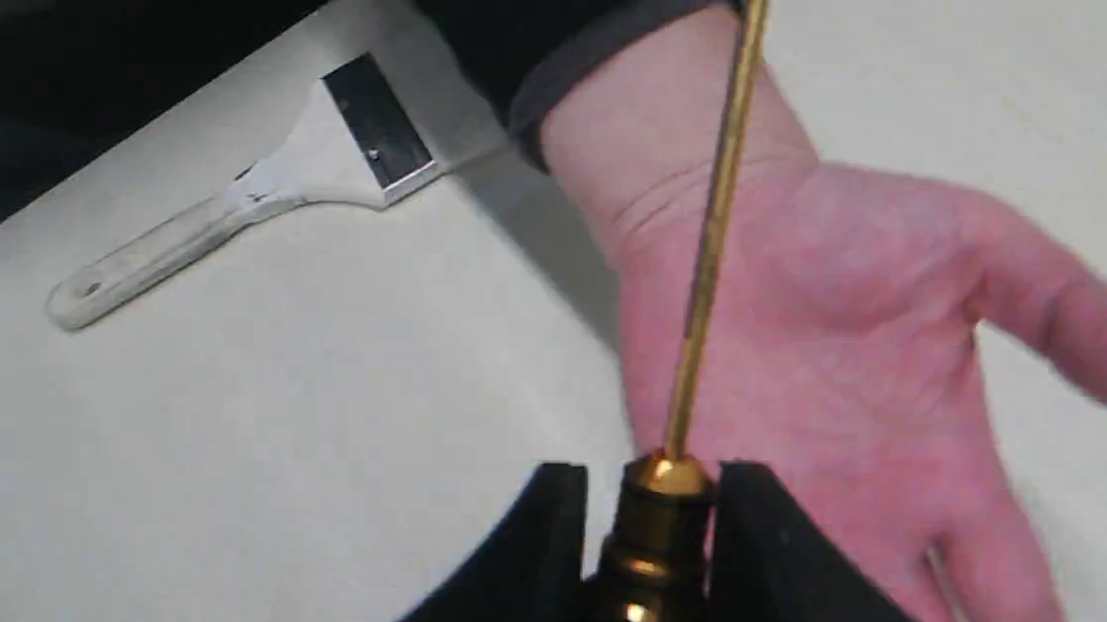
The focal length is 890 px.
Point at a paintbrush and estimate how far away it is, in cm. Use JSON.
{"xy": [354, 157], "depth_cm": 43.5}
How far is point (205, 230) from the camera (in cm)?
43.3
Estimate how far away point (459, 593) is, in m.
0.08
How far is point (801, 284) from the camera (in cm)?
19.6
